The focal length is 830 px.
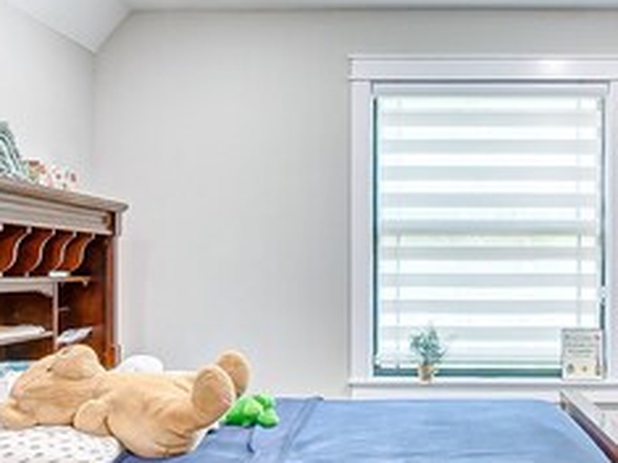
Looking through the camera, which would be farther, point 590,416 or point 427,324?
point 427,324

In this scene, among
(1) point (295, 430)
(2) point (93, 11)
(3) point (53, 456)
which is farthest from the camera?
(2) point (93, 11)

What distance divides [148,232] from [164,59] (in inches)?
37.3

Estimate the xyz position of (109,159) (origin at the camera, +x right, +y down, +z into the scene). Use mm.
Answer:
(-1073, -389, 4615)

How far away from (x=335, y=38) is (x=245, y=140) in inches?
28.8

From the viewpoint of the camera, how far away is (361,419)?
3.12 metres

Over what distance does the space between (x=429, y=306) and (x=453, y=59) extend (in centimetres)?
134

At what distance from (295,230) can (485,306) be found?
1112 mm

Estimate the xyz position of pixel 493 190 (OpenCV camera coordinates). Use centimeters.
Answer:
(101, -22, 445)

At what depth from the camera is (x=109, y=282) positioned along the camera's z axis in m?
4.10

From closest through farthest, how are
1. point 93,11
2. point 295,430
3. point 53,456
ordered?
point 53,456
point 295,430
point 93,11

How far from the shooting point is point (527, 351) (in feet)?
14.5

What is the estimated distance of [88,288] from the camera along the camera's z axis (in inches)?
161

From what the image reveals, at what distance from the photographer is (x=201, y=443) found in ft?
9.02

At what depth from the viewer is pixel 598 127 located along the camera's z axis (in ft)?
14.4

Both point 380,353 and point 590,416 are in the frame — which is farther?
point 380,353

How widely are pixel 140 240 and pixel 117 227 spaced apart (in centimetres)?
41

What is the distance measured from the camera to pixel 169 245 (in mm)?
4571

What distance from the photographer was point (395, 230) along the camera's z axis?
4.51 metres

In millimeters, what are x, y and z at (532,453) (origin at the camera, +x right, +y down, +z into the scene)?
(697, 689, 2510)

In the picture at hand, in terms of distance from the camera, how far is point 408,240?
4.51m

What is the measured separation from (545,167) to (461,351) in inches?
43.3

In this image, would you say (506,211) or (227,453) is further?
(506,211)
